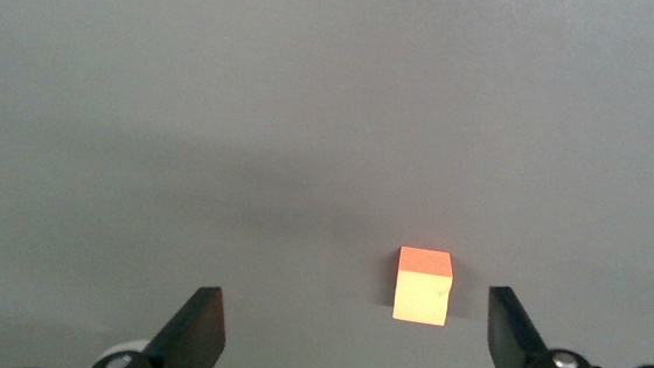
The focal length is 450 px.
**Question:** Looking at the orange block at pixel (422, 287), how wide is it?
**Answer:** approximately 0.062 m

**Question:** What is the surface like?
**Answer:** It is a plain, flat grey surface.

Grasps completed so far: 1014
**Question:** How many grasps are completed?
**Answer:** 1014 grasps

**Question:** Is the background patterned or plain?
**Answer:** Plain, with faint shadows

**Question:** How far into the scene is the orange block at pixel (422, 287), counting from the camera?
**Answer:** approximately 0.502 m

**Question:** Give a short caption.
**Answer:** Small block between gripper fingers

